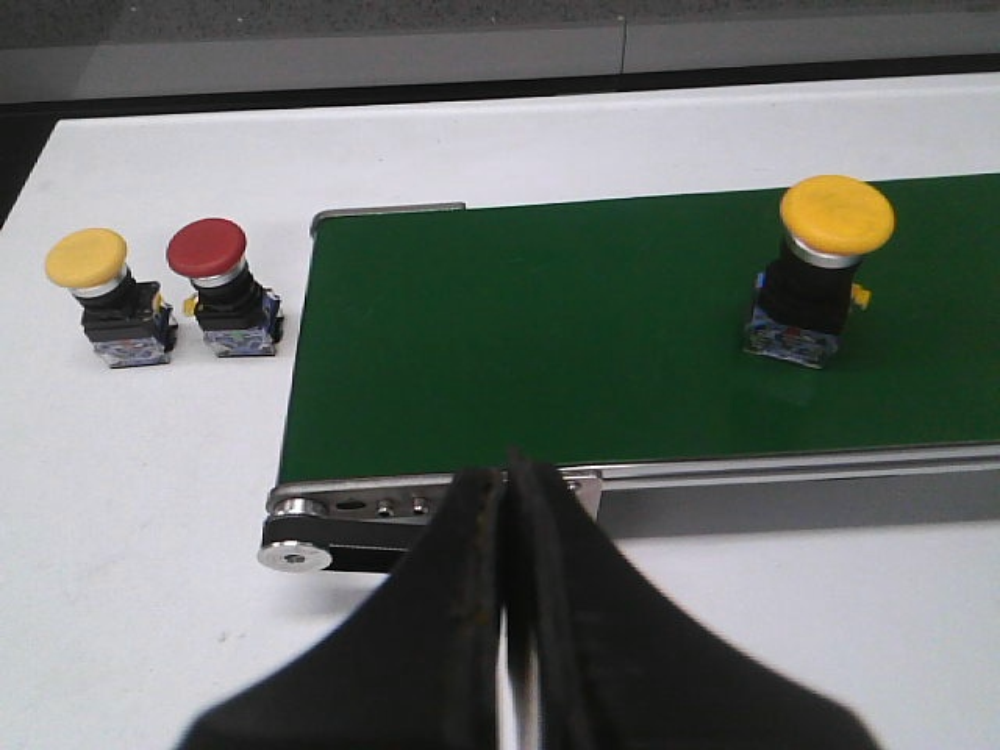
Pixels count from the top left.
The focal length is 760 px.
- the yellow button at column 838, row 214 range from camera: 27.7 centimetres
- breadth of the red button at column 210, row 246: 3.7 centimetres
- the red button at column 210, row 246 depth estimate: 37.6 centimetres
